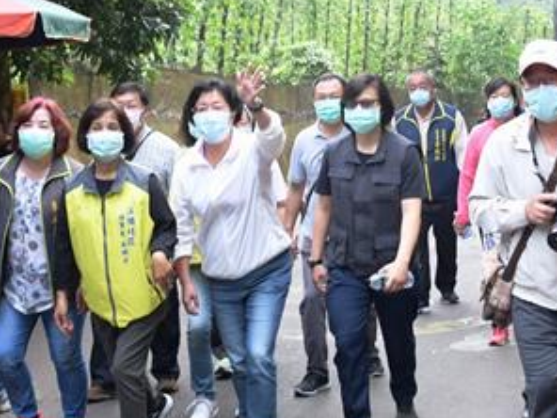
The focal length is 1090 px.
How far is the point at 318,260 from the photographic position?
5.61 meters

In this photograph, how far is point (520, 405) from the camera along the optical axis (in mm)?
6233

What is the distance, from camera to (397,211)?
5.41 metres

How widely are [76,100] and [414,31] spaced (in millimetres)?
16221

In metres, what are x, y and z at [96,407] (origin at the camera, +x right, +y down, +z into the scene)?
(-1.07, 1.17, 6.51)

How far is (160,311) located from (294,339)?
10.1 ft

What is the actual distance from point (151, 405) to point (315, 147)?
2.24 metres

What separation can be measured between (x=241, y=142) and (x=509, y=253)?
1598 millimetres

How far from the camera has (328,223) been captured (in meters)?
5.60

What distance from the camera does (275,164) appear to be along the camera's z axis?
574cm

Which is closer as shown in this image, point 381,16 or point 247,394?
point 247,394

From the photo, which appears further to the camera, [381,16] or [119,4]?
[381,16]

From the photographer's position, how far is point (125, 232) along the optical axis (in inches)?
206

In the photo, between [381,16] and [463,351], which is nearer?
[463,351]

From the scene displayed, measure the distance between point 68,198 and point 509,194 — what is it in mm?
2112

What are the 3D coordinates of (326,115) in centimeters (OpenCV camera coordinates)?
(30, -59, 686)

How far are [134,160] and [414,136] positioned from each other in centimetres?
253

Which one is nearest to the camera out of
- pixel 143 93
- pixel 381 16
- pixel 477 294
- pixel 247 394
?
pixel 247 394

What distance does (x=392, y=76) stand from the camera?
88.9ft

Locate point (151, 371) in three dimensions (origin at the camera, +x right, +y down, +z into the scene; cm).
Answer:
(-78, 100, 679)

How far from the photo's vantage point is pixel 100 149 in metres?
5.30

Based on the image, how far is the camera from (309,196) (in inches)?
248

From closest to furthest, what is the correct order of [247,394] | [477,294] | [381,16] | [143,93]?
[247,394] → [143,93] → [477,294] → [381,16]
